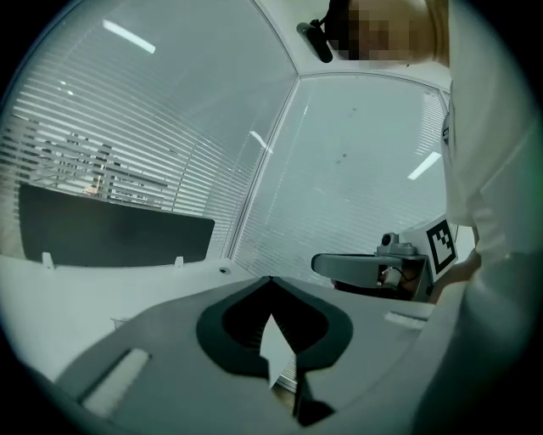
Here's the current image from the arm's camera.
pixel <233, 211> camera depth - 0.719 m.
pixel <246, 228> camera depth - 0.806 m.
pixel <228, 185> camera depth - 0.643 m.
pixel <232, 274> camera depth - 0.625 m.
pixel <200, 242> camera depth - 0.553 m.
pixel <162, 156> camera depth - 0.354 m.
